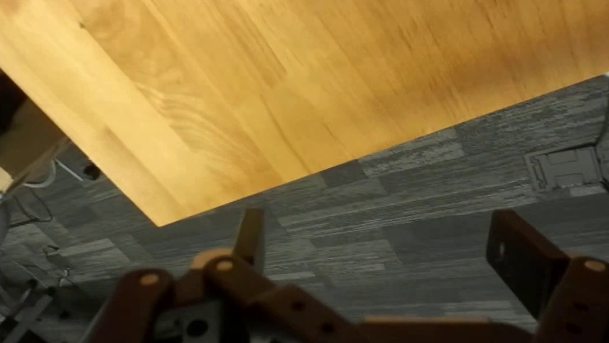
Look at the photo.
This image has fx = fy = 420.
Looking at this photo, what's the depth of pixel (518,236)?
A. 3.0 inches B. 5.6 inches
B.
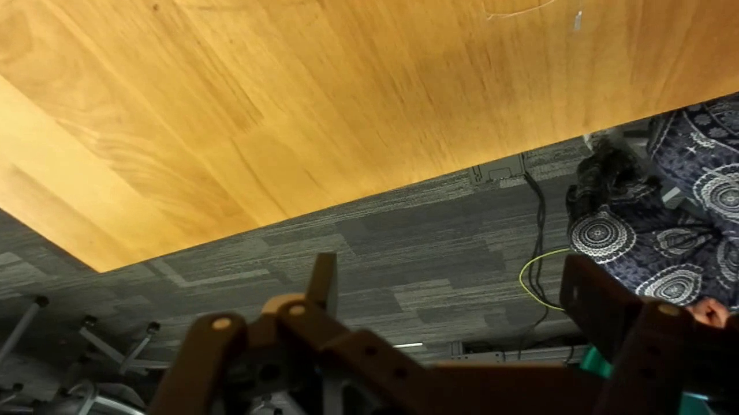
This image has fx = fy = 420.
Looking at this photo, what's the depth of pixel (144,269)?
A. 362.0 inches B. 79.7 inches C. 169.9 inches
B.
